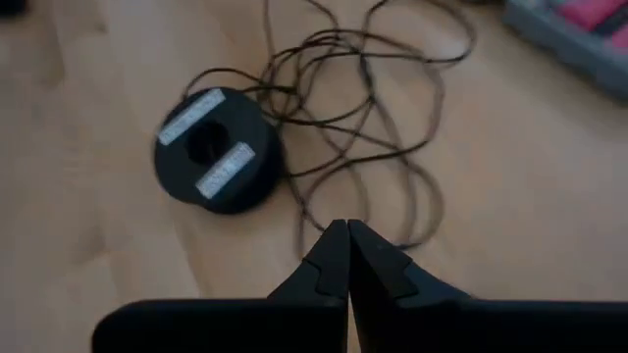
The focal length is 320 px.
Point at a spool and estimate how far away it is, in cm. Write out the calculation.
Position in the image: (219, 151)
Opposite edges: (181, 101), (251, 208)
Size in the image = sqrt((251 - 181)^2 + (208 - 101)^2) = 128 px
Real size: about 7.4 cm
Distance = focal length * real size / size in the image = 320 * 7.4 / 128 = 18.5 cm
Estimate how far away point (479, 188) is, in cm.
18.6
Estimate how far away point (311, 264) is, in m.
0.071
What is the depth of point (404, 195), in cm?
18.8
